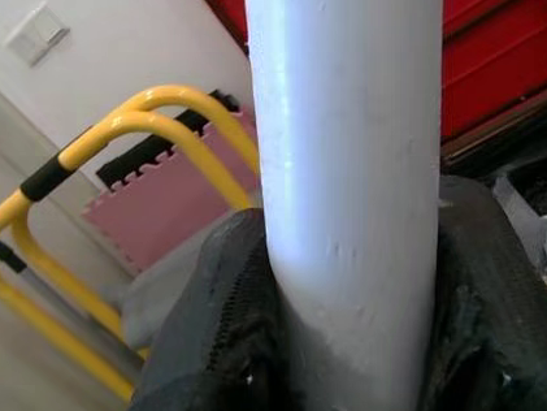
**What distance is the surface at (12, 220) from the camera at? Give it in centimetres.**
98.7 centimetres or so.

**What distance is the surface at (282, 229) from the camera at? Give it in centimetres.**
6.6 centimetres or so.

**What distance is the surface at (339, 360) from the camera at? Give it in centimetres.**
6.7 centimetres or so.

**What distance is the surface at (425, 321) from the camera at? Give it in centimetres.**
6.8 centimetres or so.

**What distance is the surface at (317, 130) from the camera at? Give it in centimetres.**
6.1 centimetres or so.

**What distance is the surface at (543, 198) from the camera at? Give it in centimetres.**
86.7 centimetres or so.

